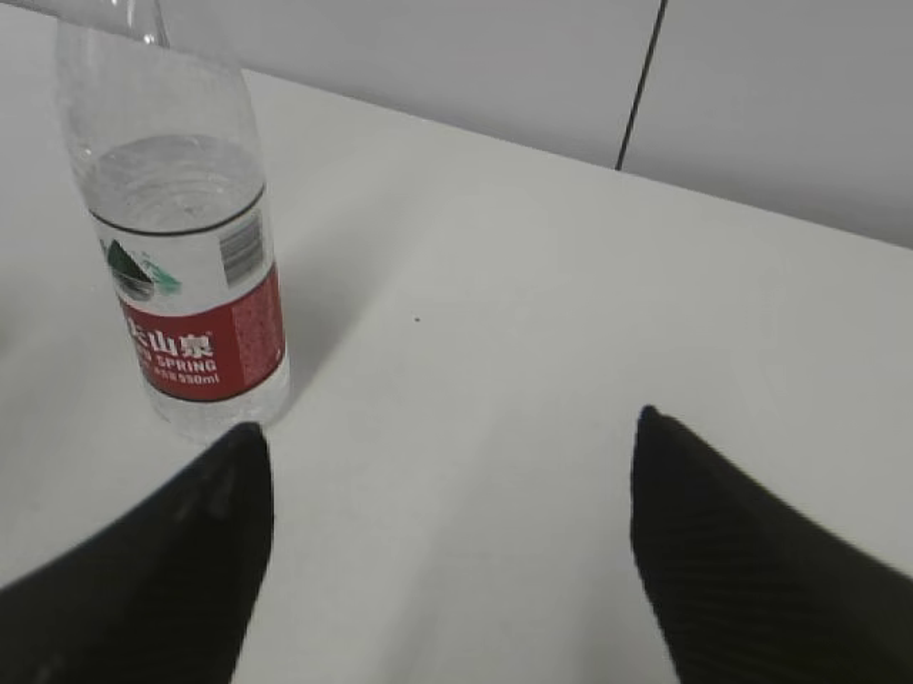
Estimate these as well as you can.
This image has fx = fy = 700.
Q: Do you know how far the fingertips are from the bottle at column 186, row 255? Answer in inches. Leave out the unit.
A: 6.5
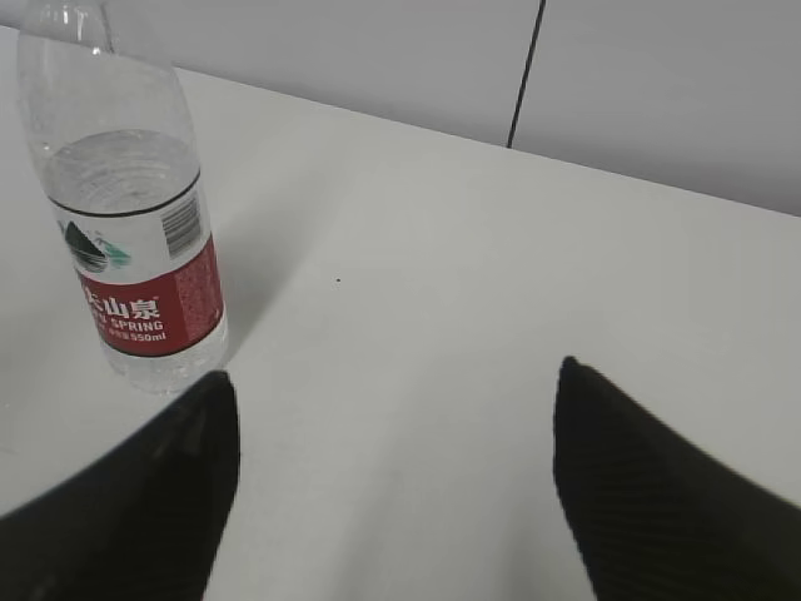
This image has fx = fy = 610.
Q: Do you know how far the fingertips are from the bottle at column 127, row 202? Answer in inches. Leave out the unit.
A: 6.9
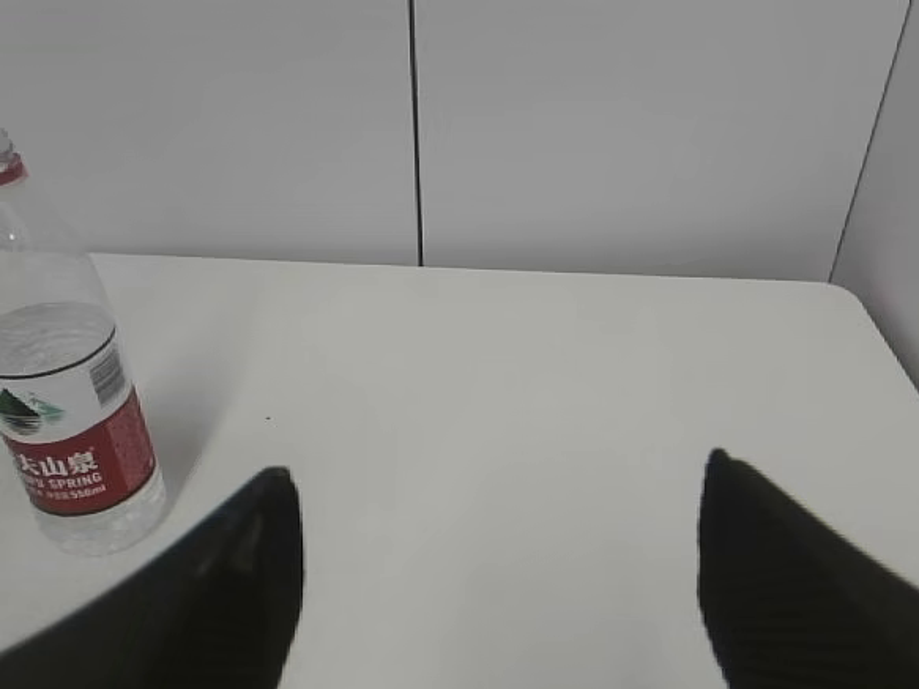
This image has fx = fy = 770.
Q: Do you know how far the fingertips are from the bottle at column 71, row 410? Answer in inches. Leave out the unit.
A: 12.5
